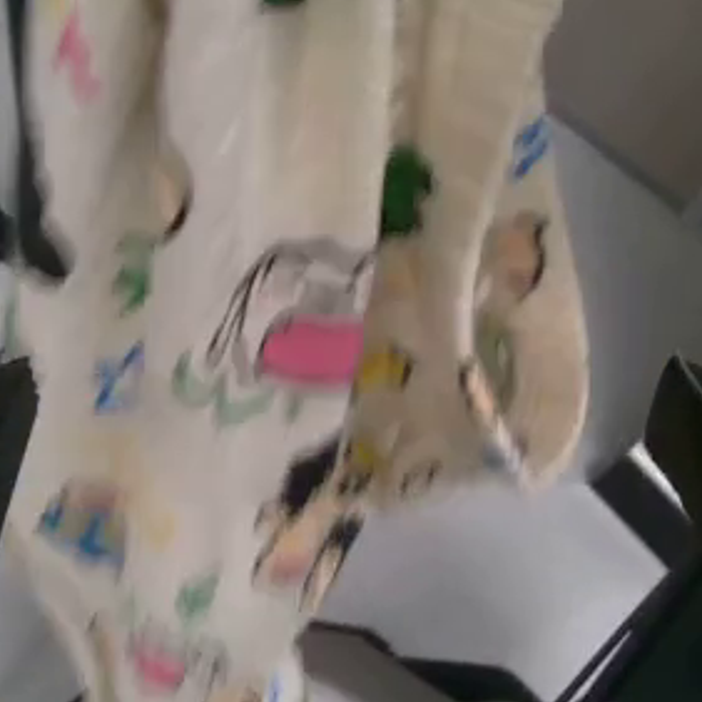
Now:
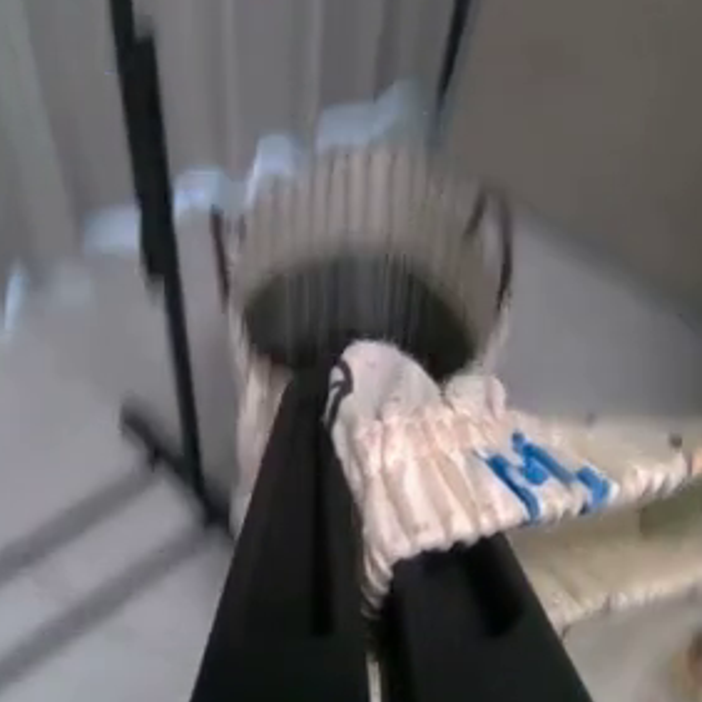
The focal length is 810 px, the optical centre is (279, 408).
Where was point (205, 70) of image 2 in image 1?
out of view
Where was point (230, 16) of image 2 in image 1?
out of view
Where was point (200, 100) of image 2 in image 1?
out of view
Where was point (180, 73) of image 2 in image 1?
out of view
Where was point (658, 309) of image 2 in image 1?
[591, 161]
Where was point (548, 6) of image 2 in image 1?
out of view
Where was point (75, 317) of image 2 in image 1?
out of view
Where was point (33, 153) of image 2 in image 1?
out of view
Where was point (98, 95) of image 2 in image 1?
out of view
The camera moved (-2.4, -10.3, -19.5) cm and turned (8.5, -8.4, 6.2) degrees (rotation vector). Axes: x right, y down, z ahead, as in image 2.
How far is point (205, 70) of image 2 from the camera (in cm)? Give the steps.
In image 1: out of view, so can't triangulate
Depth by eye ≈ 151.5 cm
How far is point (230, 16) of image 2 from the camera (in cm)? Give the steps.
In image 1: out of view, so can't triangulate
Depth by eye ≈ 147.5 cm
